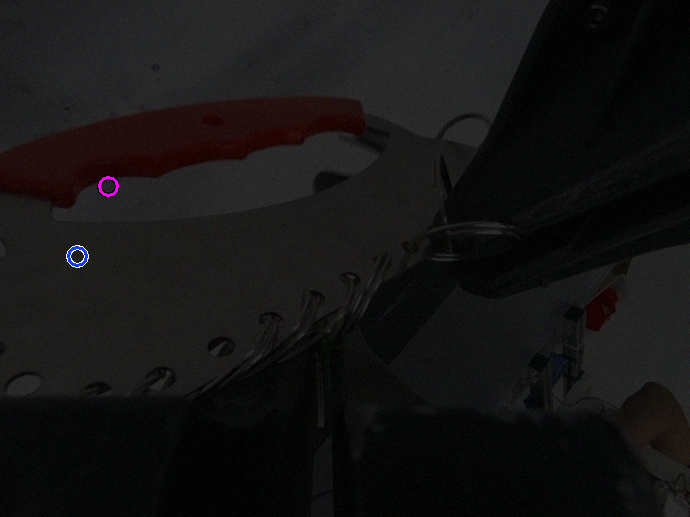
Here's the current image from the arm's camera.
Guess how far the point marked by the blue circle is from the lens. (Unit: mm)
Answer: 124 mm
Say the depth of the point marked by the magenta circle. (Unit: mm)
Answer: 232 mm
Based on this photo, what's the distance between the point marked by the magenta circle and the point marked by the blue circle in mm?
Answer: 123 mm
